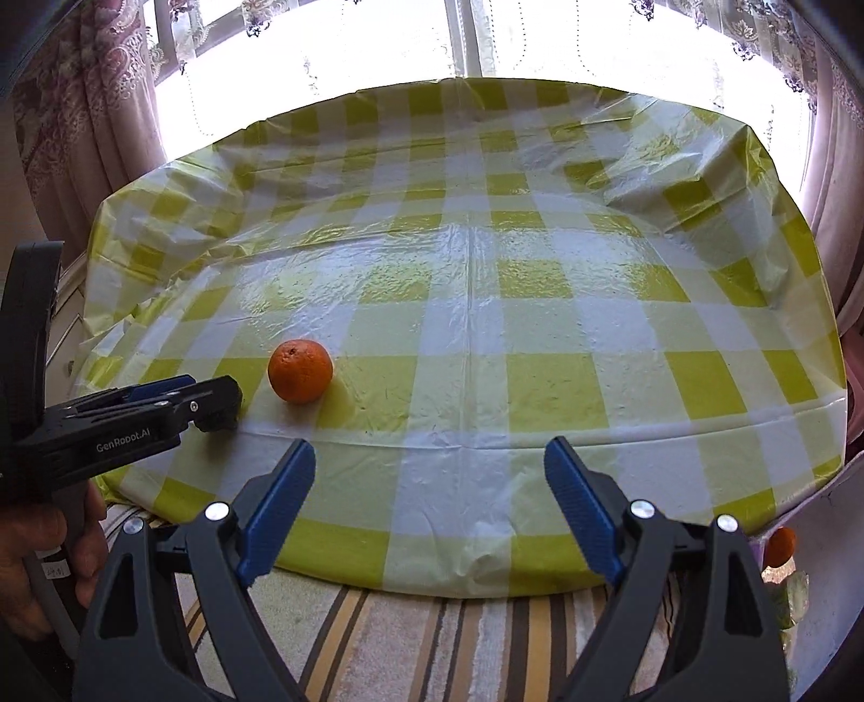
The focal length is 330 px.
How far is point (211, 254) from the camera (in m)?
0.388
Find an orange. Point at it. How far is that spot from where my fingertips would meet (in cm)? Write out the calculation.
Where the fingertips would meet: pixel (433, 447), depth ≈ 12.9 cm
Orange: pixel (301, 366), depth ≈ 18.1 cm
Ahead = object depth - fingertip depth = 18.1 - 12.9 = 5.2 cm
Right of the fingertips ≈ -7.6 cm
Down from the fingertips ≈ -3.0 cm
Straight-line distance = √(ahead² + right² + down²) = √(5.2² + (-7.6)² + (-3.0)²) = 9.7 cm
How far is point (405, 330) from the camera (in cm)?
23.2
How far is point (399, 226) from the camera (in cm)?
35.0
